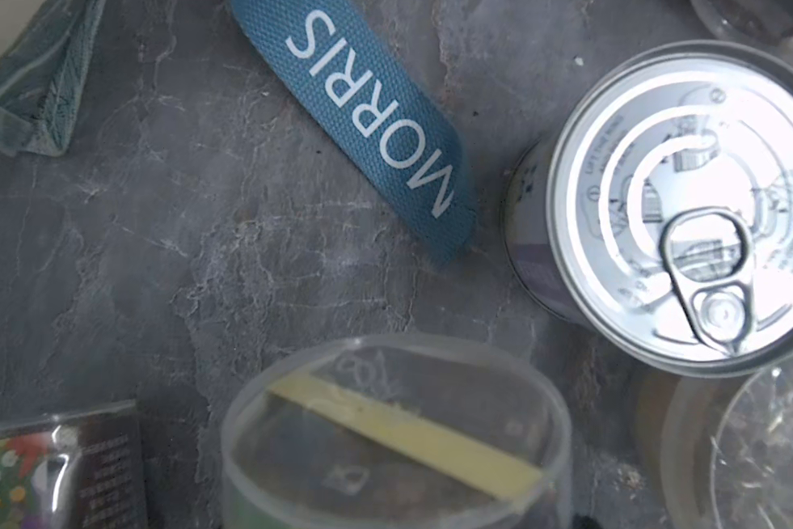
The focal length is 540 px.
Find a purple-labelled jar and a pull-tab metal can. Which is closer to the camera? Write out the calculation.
Purple-labelled jar: at (40, 519), depth ≈ 16.5 cm
Pull-tab metal can: at (694, 209), depth ≈ 13.5 cm
Compare the depths: 13.5 < 16.5
Closer: pull-tab metal can
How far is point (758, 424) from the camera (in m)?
0.15
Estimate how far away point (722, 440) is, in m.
0.15
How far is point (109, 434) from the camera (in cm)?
18.4
